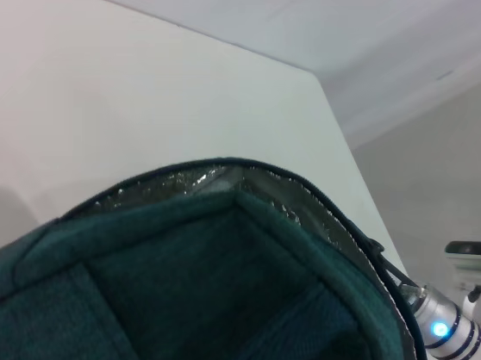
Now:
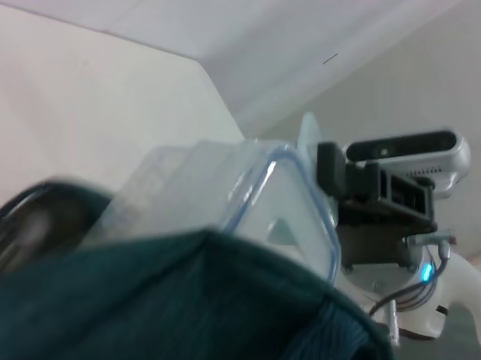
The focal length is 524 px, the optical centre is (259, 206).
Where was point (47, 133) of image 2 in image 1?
[181, 131]
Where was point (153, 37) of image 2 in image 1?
[275, 48]
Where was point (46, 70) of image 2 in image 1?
[184, 75]
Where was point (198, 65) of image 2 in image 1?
[314, 78]
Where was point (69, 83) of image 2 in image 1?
[201, 88]
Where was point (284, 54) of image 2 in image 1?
[396, 69]
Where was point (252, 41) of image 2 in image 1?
[366, 55]
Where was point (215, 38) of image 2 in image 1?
[332, 51]
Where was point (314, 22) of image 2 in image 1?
[431, 40]
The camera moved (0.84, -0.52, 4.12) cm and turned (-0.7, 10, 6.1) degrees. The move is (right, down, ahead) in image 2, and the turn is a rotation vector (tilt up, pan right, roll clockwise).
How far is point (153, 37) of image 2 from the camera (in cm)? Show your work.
Match in image 1: (275, 48)
Lens distortion: small
Without the rotation = (275, 48) rotated by (0.7, -10, -6.1) degrees = (165, 43)
Shift in x = 165 − 153 = 12 px
Pixels from centre = 165 − 259 = -94 px
Depth = (focal length × move right − pixels from centre × move ahead) ÷ shift = (524 × 0.84 − (-94) × 4.12) ÷ 12 = (440.16 − (-387.28)) ÷ 12 = 827.44 ÷ 12 = 69.0 cm
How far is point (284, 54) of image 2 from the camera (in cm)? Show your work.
Match in image 1: (396, 69)
Lens distortion: small
Without the rotation = (396, 69) rotated by (0.7, -10, -6.1) degrees = (287, 57)
Shift in x = 287 − 284 = 3 px, too small to triangulate
Depth ≈ 102.8 cm
